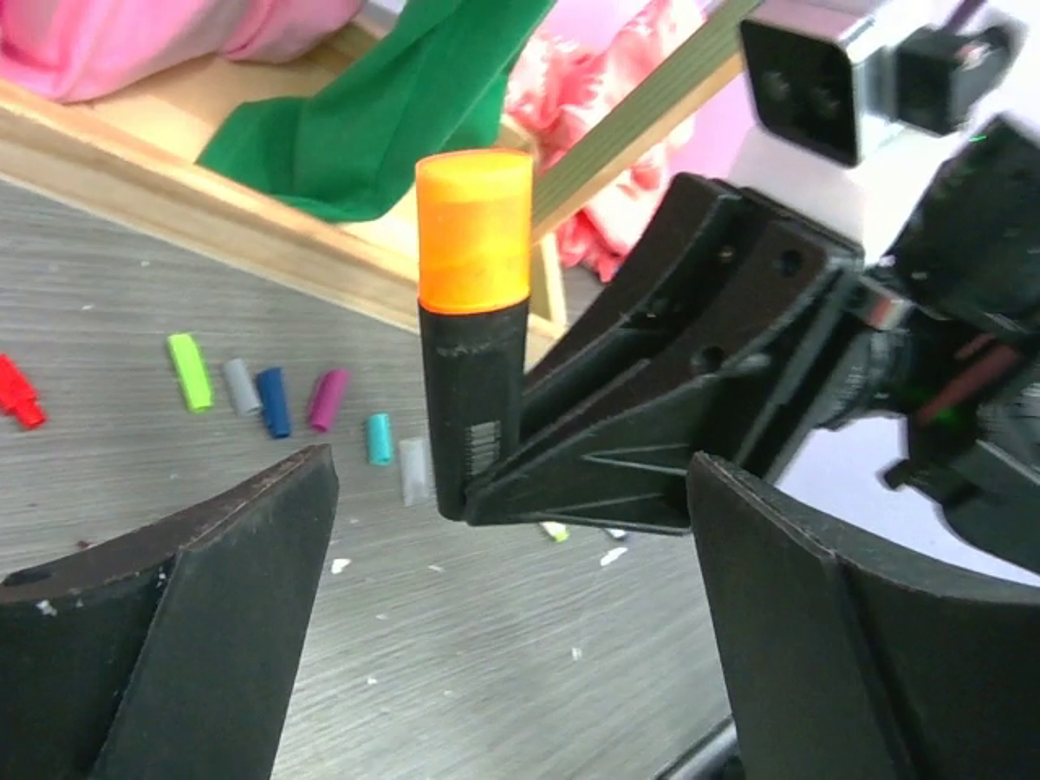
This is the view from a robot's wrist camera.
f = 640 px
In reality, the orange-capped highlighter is 2.5 cm wide.
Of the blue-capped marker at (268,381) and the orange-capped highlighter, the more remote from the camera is the blue-capped marker.
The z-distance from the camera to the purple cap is 38.1 cm.
